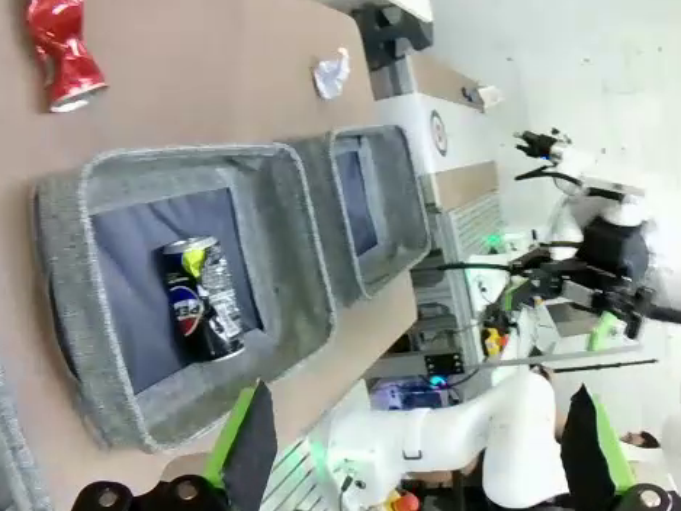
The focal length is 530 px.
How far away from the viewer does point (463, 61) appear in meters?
3.17

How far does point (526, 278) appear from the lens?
0.50 meters

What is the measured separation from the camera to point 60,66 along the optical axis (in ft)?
1.16

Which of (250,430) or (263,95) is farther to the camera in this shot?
(263,95)

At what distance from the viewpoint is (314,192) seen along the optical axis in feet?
2.08

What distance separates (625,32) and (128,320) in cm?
321.3

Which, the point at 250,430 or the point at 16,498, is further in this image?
the point at 16,498

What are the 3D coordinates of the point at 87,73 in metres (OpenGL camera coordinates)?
(-0.201, 0.142, -0.366)

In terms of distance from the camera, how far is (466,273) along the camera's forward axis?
1855mm

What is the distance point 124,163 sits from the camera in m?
0.39

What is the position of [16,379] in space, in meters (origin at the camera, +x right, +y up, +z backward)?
(-0.239, -0.087, -0.329)

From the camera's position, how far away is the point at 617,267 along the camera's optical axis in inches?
18.77

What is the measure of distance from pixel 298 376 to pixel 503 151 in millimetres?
2861

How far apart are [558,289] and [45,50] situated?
0.52 meters

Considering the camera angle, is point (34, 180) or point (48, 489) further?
point (34, 180)

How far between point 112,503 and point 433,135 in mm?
1862

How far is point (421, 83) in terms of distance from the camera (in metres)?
1.88
